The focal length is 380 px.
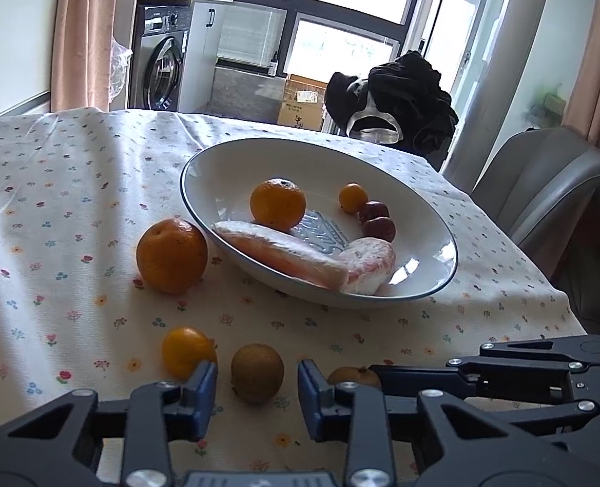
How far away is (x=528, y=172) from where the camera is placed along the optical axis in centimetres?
103.2

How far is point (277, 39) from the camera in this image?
254.0cm

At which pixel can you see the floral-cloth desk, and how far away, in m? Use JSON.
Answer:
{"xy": [6, 223], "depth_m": 0.213}

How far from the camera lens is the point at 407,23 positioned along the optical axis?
2.318 metres

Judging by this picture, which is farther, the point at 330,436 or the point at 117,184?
the point at 117,184

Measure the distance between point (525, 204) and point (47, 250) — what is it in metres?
1.184

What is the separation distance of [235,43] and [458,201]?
2624 millimetres

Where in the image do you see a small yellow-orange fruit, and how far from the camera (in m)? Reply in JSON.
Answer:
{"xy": [187, 352], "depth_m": 0.161}

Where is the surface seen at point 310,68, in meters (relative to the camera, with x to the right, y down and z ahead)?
(0.106, -1.311, 2.654)

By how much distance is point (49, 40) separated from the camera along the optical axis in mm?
813

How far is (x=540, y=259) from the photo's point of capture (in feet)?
3.605

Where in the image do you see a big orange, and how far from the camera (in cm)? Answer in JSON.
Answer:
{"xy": [172, 263], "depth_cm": 19.5}

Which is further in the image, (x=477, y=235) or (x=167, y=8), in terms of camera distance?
(x=167, y=8)

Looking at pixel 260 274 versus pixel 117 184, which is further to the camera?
pixel 117 184

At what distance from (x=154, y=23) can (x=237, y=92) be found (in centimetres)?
130.3

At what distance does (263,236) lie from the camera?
0.216 meters

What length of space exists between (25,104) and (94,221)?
3.003ft

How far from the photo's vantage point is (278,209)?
10.51 inches

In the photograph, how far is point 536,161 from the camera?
39.99 inches

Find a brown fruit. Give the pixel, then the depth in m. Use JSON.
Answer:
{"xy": [256, 372], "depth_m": 0.163}

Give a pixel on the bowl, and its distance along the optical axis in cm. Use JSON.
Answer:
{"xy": [212, 162], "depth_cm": 28.7}

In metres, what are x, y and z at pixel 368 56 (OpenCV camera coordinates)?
(0.535, -1.390, 2.567)
